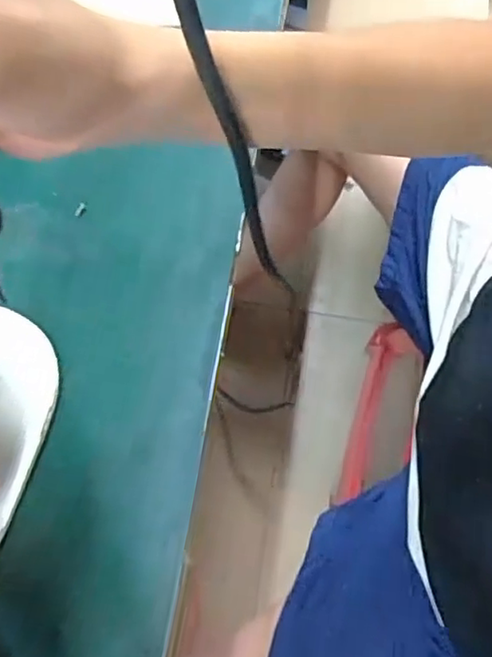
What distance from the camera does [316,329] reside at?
1.055 m

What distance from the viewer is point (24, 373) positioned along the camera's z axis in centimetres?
33.6

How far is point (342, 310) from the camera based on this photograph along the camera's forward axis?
3.461 ft

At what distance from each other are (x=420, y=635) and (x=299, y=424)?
0.522 m

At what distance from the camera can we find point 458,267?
2.003 ft

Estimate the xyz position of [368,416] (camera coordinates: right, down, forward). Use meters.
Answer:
(0.181, 0.116, 0.934)

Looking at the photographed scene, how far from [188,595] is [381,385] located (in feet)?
1.224

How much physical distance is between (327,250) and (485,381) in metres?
0.571

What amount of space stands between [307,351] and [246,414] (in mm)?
142

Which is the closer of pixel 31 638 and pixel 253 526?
pixel 31 638

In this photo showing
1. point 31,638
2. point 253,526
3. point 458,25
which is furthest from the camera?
point 253,526

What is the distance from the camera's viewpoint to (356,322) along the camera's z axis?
1.061m

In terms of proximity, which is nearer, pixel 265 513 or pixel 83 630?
pixel 83 630

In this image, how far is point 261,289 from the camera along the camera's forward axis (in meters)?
1.022

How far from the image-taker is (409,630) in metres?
0.532

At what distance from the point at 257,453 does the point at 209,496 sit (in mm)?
97

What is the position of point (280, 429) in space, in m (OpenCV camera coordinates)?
(0.058, 0.147, 1.032)

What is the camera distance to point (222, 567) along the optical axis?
3.084ft

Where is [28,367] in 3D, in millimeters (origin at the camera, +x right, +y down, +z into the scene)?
(-111, 16, 337)

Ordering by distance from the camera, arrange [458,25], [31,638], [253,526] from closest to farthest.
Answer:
1. [458,25]
2. [31,638]
3. [253,526]

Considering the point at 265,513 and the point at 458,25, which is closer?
the point at 458,25

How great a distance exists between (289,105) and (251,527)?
83.2 cm

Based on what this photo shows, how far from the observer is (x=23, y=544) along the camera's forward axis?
1.121ft
